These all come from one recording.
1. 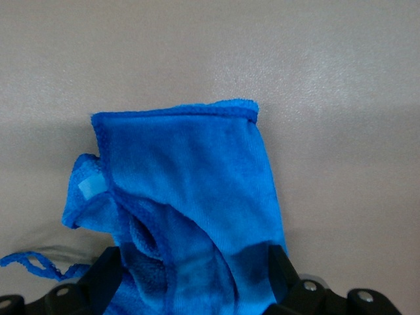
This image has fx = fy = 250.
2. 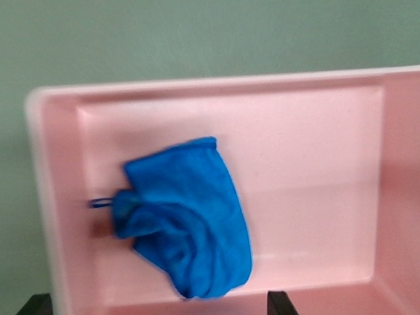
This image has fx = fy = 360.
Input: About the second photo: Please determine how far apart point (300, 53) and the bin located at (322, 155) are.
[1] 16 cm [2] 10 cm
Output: 2
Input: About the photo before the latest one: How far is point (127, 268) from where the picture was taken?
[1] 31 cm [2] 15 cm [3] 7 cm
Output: 2
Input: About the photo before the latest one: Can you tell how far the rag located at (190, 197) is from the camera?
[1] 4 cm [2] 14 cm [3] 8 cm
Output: 2
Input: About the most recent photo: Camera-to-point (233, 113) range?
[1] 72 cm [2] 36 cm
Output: 2
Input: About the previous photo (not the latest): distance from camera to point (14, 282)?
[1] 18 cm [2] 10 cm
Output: 1
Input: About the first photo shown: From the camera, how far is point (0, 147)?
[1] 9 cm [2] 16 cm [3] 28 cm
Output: 2
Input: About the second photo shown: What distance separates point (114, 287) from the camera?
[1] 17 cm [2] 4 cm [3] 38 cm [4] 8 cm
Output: 3
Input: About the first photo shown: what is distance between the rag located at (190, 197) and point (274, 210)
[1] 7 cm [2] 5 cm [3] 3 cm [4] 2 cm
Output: 2
